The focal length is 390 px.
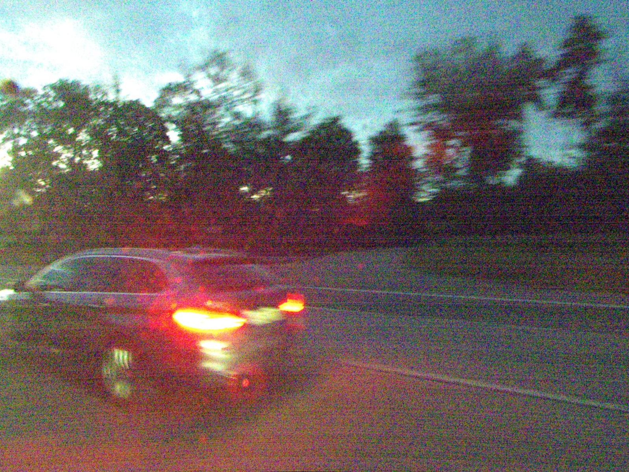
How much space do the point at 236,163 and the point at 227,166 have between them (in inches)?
48.9

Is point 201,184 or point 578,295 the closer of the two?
point 578,295

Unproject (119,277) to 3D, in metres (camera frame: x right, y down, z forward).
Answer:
(-2.13, 0.43, 4.14)

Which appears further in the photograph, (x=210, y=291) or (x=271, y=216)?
(x=271, y=216)

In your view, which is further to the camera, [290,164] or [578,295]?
[290,164]

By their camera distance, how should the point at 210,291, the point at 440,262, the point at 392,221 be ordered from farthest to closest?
the point at 392,221
the point at 440,262
the point at 210,291

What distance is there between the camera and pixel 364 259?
29.4 metres

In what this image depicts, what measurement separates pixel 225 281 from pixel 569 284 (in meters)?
14.7

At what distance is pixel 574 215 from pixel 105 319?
187ft

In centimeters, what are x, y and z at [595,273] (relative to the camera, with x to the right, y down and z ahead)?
(1126, 143, 1581)

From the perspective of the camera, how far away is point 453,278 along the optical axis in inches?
701

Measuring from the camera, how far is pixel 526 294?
42.1 feet

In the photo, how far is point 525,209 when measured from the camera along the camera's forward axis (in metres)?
52.0

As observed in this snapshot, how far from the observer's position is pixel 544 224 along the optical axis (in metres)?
47.2

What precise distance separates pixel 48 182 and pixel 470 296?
7009 centimetres

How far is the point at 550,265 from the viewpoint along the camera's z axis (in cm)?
1706

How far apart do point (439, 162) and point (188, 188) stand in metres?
55.9

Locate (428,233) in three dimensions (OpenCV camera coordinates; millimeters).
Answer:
(14191, -268, 48534)

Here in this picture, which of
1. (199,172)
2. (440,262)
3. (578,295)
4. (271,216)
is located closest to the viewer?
(578,295)

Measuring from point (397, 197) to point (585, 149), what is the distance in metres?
23.2

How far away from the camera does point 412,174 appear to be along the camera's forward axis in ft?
195

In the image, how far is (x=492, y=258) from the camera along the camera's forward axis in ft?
69.2

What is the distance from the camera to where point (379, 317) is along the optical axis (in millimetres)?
8686
